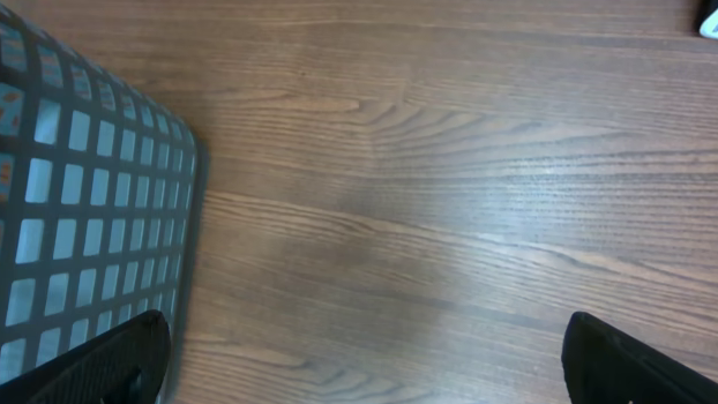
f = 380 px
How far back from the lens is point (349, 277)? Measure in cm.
Depth: 39.6 cm.
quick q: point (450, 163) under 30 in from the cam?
yes
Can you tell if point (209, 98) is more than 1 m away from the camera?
no
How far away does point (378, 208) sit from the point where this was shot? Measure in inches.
Its depth is about 15.5 in.
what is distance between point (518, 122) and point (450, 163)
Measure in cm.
Close to 7.8 cm.
